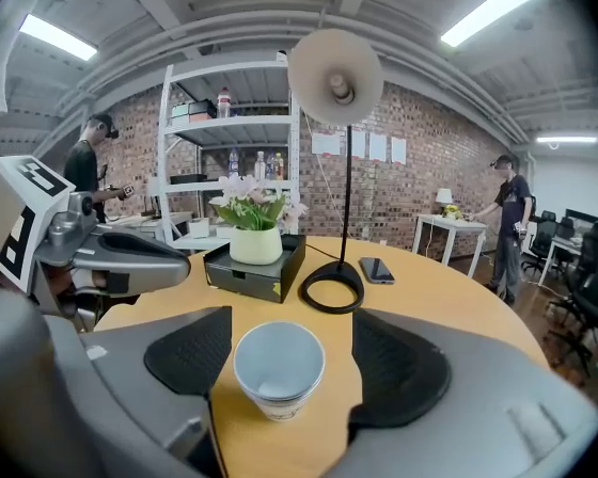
Q1. What distance is pixel (340, 150) from the camera at? Report lengths in cm. Tell me briefly.
A1. Pixel (340, 150) lies at roughly 149.4 cm from the camera.

Q2. How far from the camera would you say pixel (252, 346) is? Report lengths in cm. Tell me briefly.
A2. Pixel (252, 346) sits 13.1 cm from the camera.

Q3. Pixel (185, 263) is how far from the camera? Report lengths in cm. Tell me briefly.
A3. Pixel (185, 263) is at a depth of 13.5 cm.

Q4. What's the distance from my viewpoint to pixel (308, 238)? Report lengths in cm. Tell me briefly.
A4. Pixel (308, 238) has a depth from the camera of 77.0 cm.

Q5. I'd like the distance from the camera to pixel (361, 242). Report lengths in cm. Tell me briefly.
A5. The distance from the camera to pixel (361, 242) is 72.5 cm.

Q6. Given 9 cm, is pixel (255, 338) nearer the camera than that? Reply YES or NO.
A6. NO.

Q7. Need depth of pixel (373, 164) from the camera. Report lengths in cm. Tell me briefly.
A7. The camera is separated from pixel (373, 164) by 156.1 cm.

